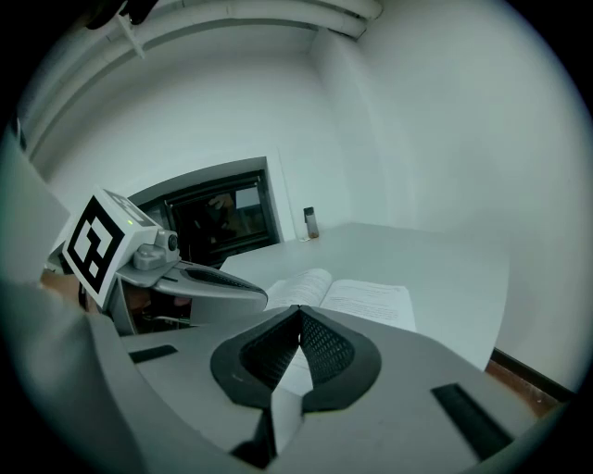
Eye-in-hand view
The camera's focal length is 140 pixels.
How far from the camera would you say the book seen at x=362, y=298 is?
Roughly 263 millimetres.

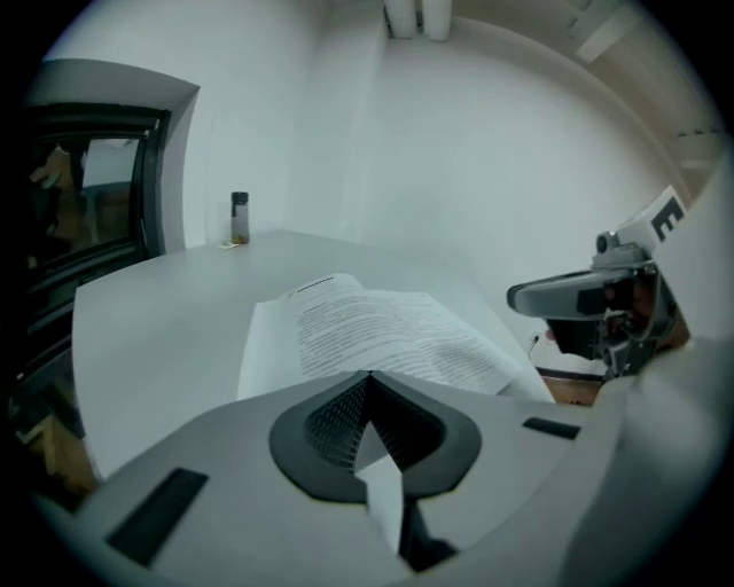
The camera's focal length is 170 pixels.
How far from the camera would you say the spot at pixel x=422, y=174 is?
Roughly 745 millimetres.

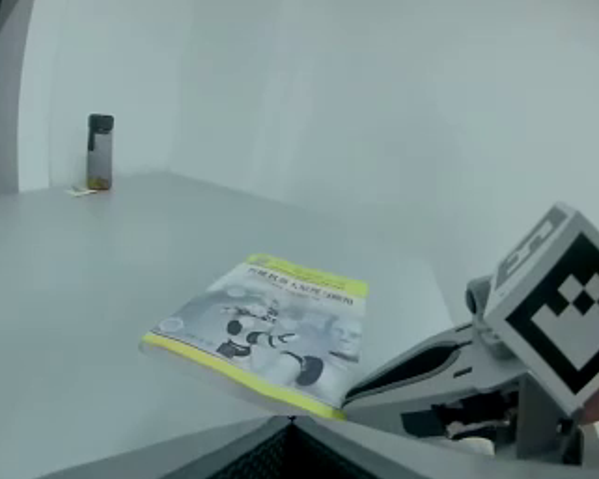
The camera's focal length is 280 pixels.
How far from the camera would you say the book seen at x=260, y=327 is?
Roughly 280 millimetres.

